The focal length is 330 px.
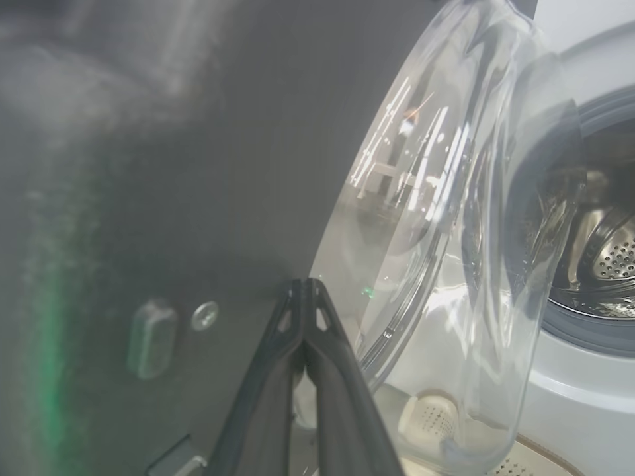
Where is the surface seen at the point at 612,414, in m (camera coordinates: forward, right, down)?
(0.430, 0.398, 0.238)

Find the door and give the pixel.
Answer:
[419,166]

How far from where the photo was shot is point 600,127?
344 mm

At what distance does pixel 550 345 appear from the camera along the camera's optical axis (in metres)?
0.454

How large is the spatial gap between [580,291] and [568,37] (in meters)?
0.313

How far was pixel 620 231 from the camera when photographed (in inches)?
15.63

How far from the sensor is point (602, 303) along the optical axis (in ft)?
1.382

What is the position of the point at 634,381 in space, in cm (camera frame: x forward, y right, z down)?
(40.8, 40.8, 18.4)

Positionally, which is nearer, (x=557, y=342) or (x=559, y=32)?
(x=559, y=32)

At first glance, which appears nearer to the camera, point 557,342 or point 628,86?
point 628,86

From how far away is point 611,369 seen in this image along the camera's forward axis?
42.0 centimetres

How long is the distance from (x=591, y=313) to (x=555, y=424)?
7.17 inches

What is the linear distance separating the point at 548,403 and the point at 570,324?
129 mm

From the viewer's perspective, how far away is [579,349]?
437 millimetres

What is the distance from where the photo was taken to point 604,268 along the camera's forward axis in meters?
0.414

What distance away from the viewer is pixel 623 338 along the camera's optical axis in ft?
1.353

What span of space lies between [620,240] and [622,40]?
233 mm
